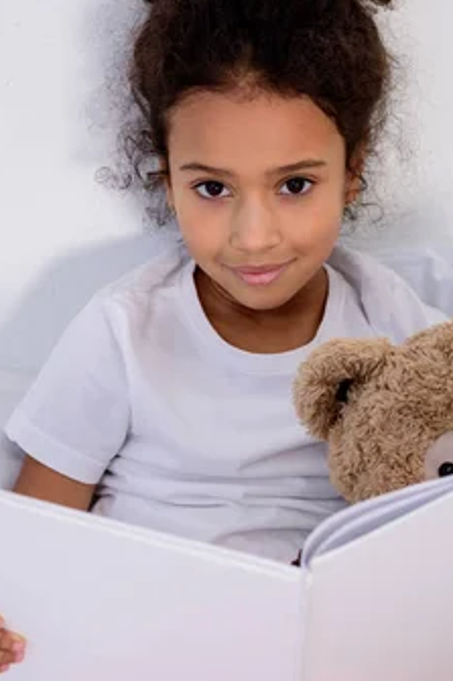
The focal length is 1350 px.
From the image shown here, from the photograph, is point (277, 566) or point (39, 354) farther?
point (39, 354)

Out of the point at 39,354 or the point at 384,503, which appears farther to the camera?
the point at 39,354

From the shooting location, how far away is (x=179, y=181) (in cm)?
112

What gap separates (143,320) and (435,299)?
12.5 inches

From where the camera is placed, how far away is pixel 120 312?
1196mm

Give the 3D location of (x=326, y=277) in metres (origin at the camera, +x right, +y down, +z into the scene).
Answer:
(0.09, -0.06, 1.27)

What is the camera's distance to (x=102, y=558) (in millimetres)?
836

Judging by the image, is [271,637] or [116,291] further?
[116,291]

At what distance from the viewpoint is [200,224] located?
3.68 feet

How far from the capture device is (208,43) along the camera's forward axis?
43.5 inches

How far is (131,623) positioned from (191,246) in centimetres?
38

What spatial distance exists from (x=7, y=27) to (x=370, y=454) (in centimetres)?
58

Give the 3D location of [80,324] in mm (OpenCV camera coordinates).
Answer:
(-130, -14, 1209)

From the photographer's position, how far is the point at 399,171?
1406 mm

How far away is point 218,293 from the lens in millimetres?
1241

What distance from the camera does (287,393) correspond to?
119 cm

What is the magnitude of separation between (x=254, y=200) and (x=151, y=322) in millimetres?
184

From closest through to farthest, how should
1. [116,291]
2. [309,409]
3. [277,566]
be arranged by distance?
1. [277,566]
2. [309,409]
3. [116,291]

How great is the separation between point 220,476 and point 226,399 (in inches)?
2.7

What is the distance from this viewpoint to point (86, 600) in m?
0.87

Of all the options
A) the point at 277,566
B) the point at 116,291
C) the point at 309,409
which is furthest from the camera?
the point at 116,291

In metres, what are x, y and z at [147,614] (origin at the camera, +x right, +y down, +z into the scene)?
(-0.05, 0.18, 0.86)

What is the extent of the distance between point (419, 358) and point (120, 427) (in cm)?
31
